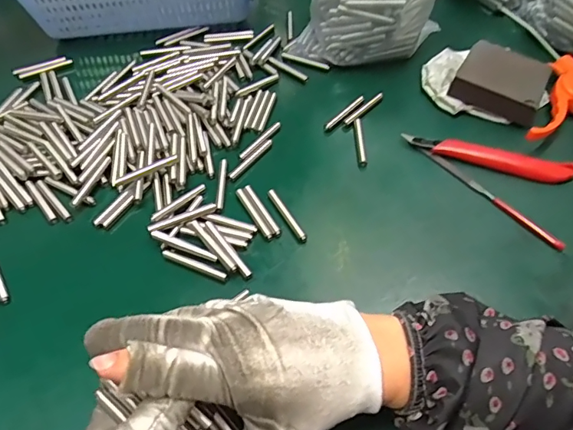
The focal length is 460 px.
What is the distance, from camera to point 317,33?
514mm

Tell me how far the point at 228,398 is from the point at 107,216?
0.233m

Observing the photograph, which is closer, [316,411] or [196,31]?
[316,411]

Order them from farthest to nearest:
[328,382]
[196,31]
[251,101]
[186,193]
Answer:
1. [196,31]
2. [251,101]
3. [186,193]
4. [328,382]

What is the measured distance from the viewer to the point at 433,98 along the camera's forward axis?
19.02 inches

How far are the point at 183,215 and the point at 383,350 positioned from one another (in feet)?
0.670

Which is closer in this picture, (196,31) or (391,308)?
(391,308)

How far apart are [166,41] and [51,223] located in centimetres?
27.7

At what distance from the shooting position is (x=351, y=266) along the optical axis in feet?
1.226

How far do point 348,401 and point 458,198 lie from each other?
237 millimetres

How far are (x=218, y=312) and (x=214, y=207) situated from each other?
15.0 centimetres

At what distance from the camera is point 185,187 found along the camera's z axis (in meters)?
0.419

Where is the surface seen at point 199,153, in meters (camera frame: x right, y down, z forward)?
(-0.082, -0.058, 0.439)

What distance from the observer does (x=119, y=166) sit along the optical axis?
0.434 metres

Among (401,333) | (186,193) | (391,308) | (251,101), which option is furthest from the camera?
(251,101)

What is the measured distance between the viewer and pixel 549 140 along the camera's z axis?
454 millimetres

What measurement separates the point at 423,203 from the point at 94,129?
0.329 metres

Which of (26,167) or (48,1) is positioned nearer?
(26,167)

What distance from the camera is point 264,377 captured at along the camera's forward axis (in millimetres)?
231

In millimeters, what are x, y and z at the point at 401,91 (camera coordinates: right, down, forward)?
(129, -138, 518)

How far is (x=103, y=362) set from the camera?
0.224 metres

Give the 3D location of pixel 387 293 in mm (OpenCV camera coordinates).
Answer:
(79, 61, 360)

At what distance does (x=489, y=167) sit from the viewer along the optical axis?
0.427 metres
